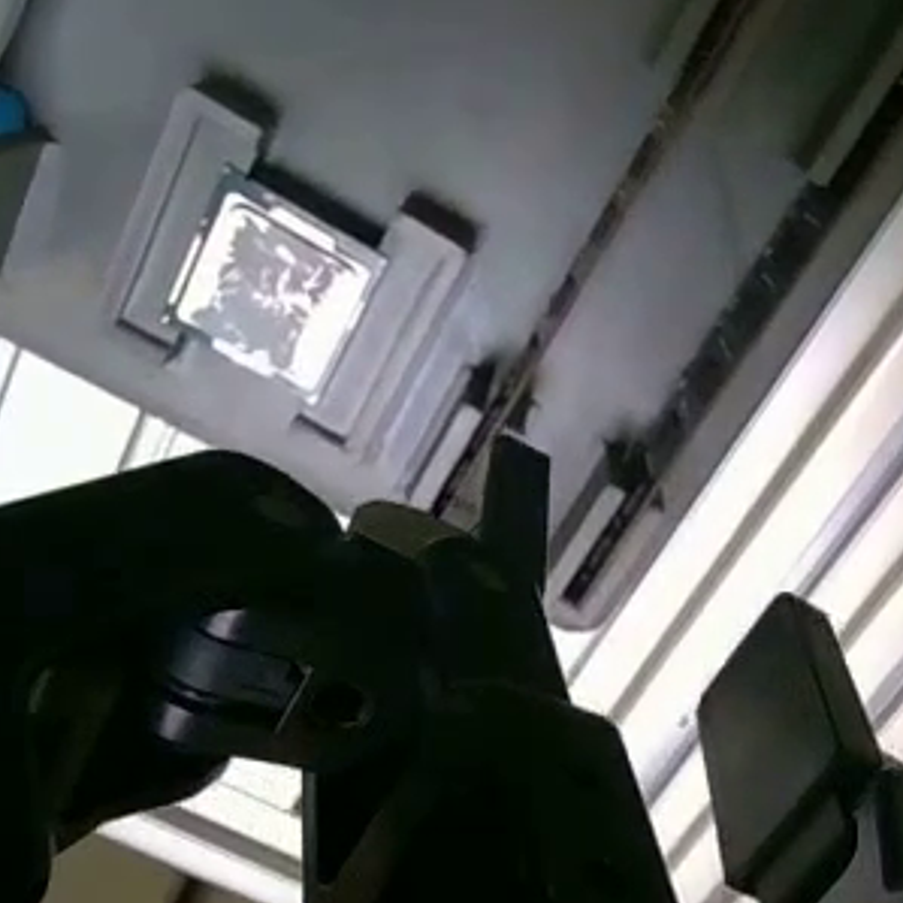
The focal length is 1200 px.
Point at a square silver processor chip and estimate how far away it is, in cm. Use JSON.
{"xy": [279, 285], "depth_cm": 25.1}
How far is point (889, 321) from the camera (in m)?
0.274
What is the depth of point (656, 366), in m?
0.271
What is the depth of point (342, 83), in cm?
24.3
